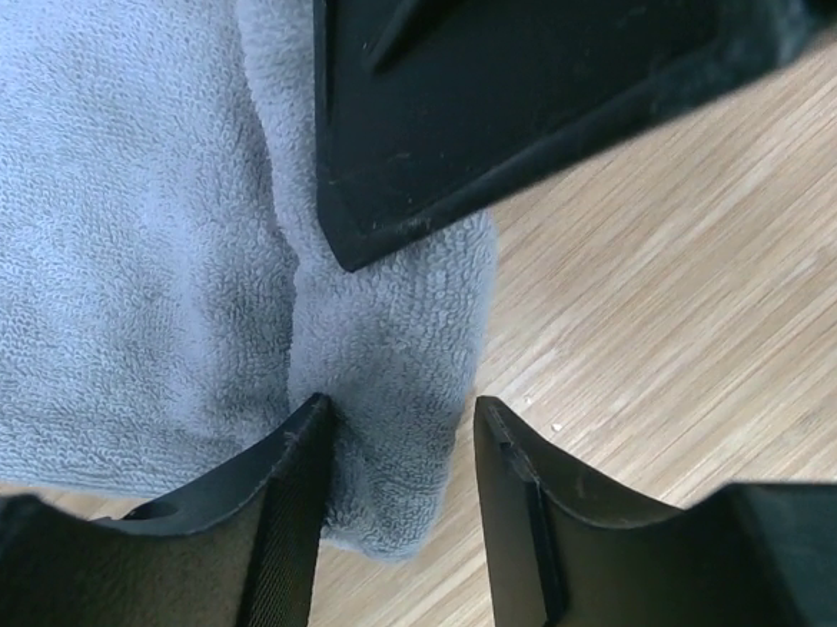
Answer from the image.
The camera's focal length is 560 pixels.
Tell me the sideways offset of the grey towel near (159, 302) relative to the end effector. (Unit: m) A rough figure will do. Left 0.06 m
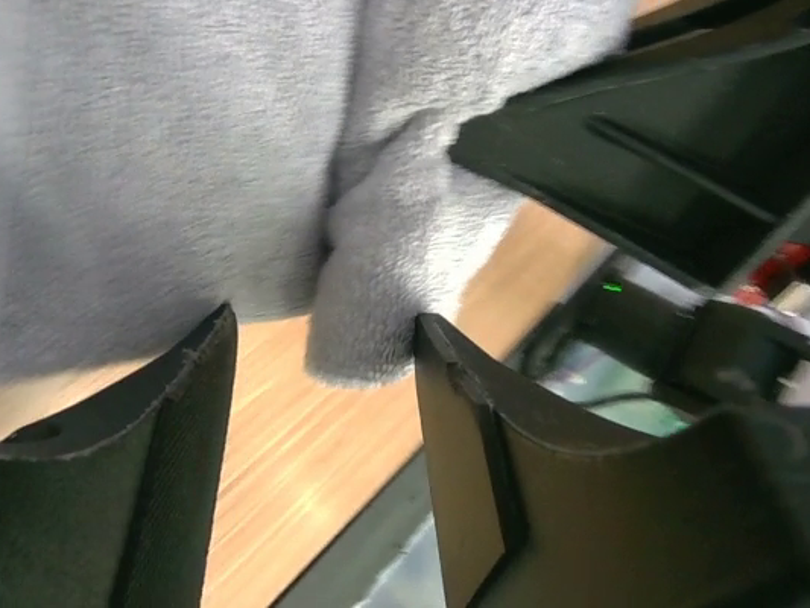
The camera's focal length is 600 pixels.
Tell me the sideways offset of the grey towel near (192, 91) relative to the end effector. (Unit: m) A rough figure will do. Left 0.03 m
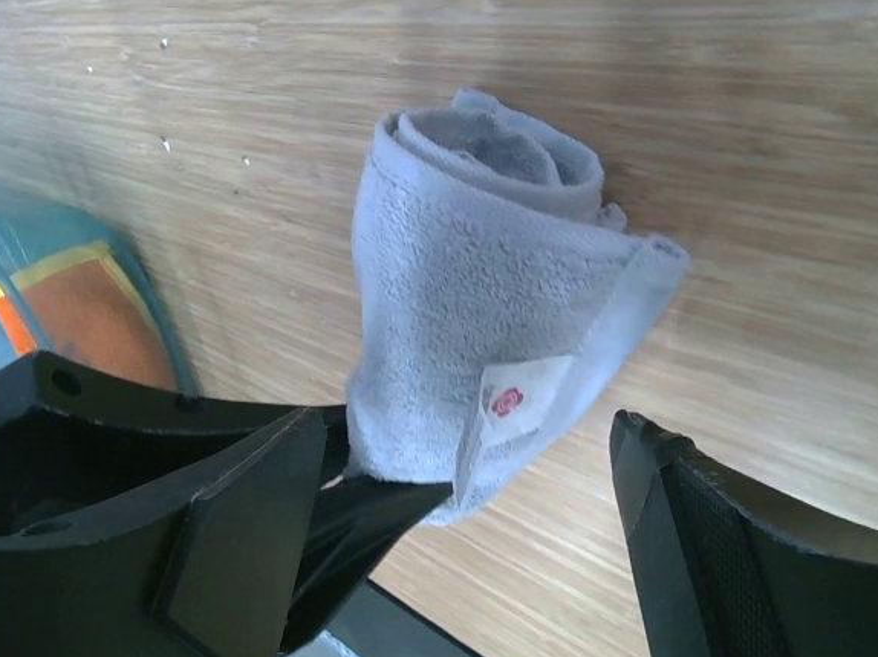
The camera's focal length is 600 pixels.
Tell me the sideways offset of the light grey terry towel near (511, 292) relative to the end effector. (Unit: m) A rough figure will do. Right 0.01 m
